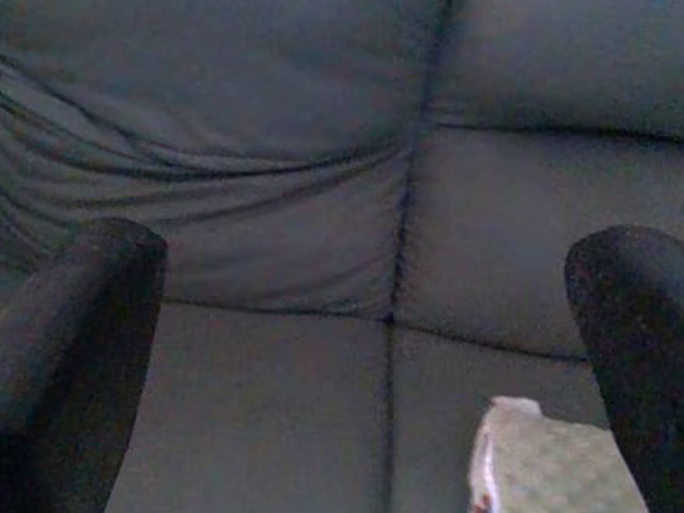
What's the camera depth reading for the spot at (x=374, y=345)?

0.699m

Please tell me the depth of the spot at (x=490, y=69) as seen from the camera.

0.663m

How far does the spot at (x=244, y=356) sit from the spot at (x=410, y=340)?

0.196m

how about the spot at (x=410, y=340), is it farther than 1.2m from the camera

Nope

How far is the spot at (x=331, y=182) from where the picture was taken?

0.694m

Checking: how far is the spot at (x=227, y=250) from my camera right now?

0.678m

